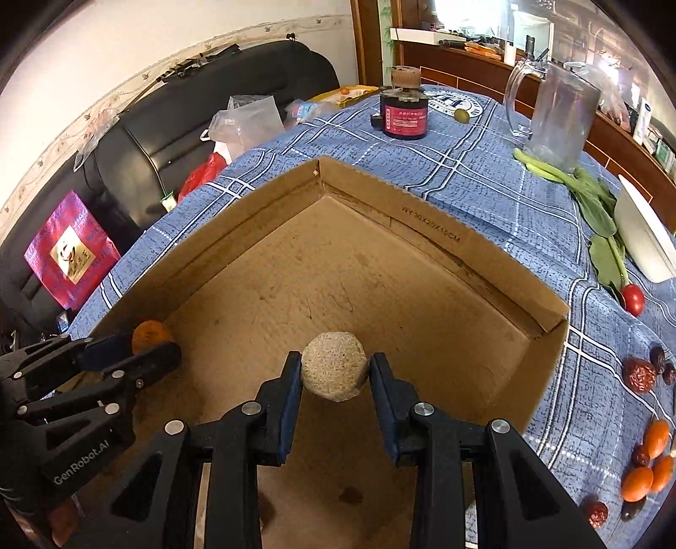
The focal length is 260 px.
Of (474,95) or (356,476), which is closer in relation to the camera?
(356,476)

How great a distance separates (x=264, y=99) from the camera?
0.576 metres

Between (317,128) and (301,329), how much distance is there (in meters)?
0.254

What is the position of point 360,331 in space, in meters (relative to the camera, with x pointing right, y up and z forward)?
(0.015, -0.022, 0.144)

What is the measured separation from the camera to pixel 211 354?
14.5 cm

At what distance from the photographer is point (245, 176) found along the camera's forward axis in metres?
0.231

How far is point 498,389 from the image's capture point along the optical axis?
0.381ft

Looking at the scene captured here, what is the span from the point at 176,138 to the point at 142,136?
13.8cm

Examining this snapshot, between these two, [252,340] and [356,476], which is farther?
[252,340]

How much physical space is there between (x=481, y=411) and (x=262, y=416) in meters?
0.112

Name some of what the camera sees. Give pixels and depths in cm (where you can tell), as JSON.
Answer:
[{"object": "glass pitcher", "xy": [554, 116]}, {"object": "mandarin", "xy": [150, 332], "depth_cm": 12.8}, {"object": "box floor", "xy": [338, 275], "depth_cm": 16.6}, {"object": "red label", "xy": [404, 114], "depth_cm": 23.4}, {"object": "red tomato", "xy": [633, 299]}, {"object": "white bowl", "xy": [644, 241]}]

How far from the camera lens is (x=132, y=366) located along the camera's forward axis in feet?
0.333

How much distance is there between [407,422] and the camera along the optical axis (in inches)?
2.72

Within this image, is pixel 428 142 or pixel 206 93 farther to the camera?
pixel 206 93

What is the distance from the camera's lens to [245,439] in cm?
6.0

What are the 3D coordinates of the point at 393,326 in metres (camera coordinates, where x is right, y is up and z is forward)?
(0.034, -0.020, 0.143)

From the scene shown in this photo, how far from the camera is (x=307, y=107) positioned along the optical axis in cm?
72.1

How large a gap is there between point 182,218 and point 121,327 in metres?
0.121
